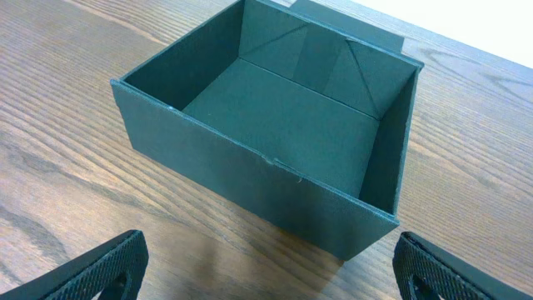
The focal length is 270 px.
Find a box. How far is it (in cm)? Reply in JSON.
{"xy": [267, 107], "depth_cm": 30.2}
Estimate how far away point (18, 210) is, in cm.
19.6
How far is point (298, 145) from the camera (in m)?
0.276
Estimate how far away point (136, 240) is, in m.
0.090
